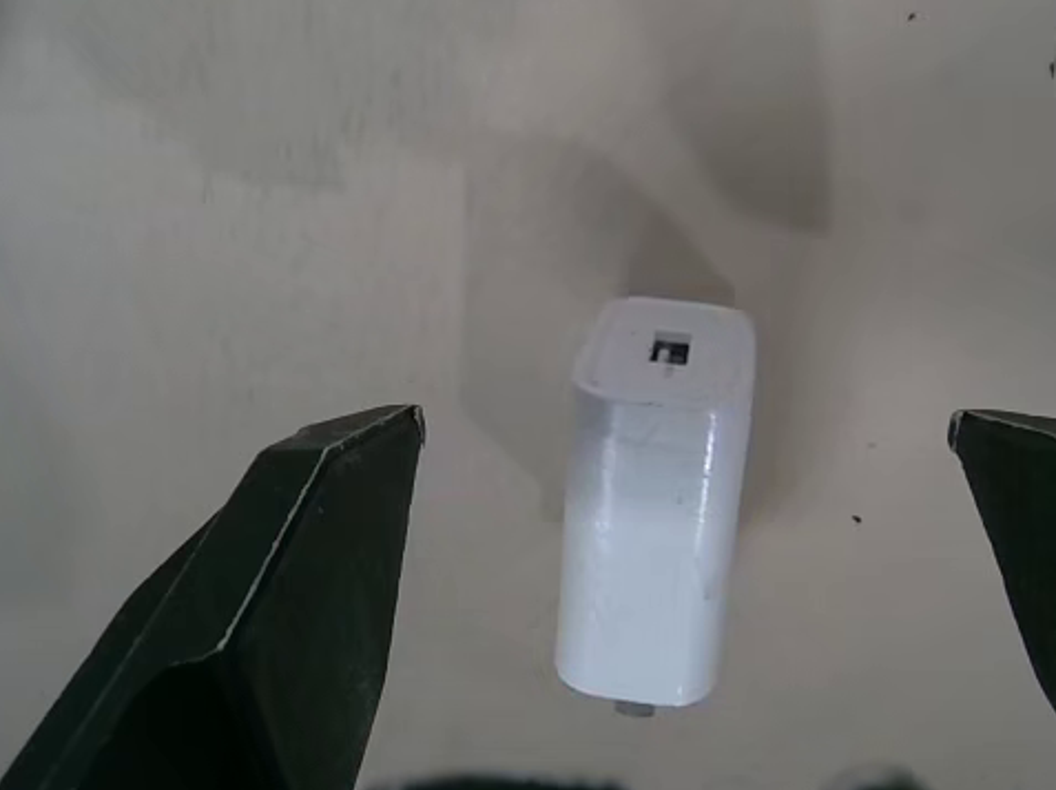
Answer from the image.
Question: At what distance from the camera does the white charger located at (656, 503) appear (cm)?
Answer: Around 11.6 cm.

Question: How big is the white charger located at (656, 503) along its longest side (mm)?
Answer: Around 58 mm.

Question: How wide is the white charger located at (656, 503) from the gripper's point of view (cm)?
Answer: Around 2.4 cm.

